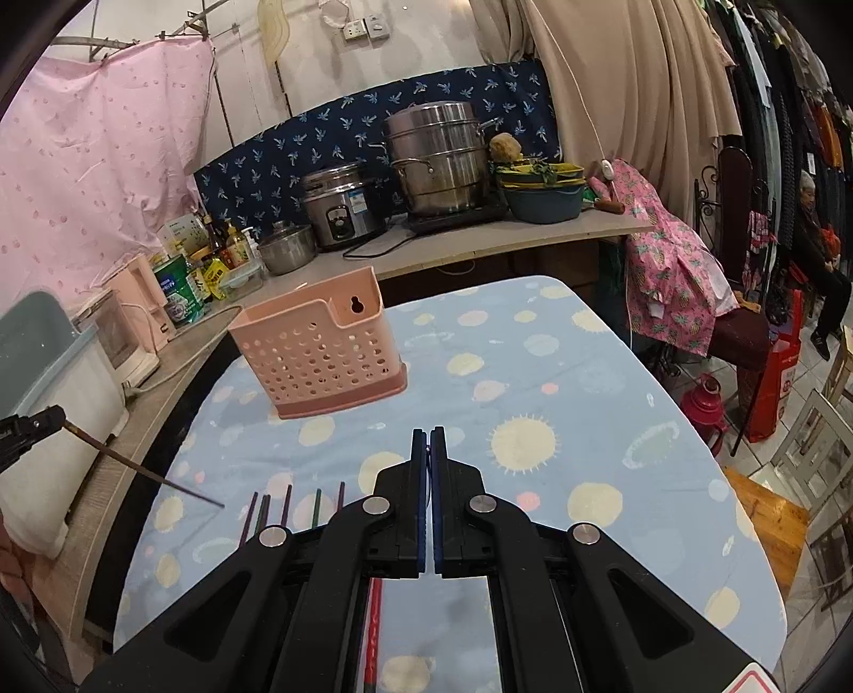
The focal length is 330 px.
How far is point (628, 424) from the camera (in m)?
0.276
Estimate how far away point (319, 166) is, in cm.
104.0
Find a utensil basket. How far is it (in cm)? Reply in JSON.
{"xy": [318, 345], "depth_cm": 35.9}
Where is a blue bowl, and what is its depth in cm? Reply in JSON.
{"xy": [546, 205], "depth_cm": 73.0}
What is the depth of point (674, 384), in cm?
111.4
